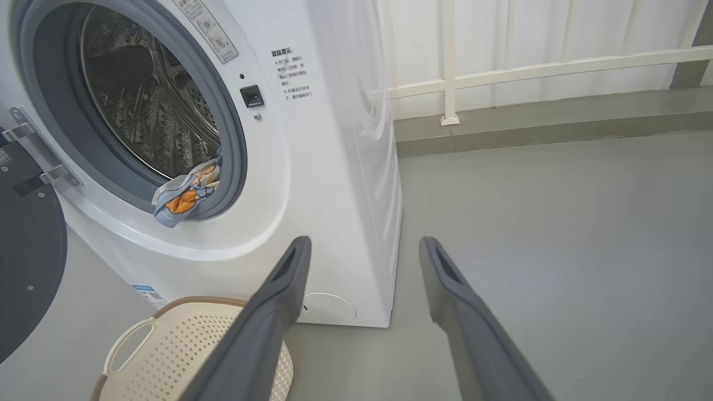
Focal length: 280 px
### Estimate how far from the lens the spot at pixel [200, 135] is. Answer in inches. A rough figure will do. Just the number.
24

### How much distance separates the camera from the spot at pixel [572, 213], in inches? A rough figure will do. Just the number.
25

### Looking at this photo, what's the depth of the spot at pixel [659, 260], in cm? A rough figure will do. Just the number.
49

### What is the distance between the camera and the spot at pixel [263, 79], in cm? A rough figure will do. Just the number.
28

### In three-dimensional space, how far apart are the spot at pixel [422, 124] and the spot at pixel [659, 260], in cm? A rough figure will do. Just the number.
78

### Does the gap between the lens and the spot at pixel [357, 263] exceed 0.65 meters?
No.

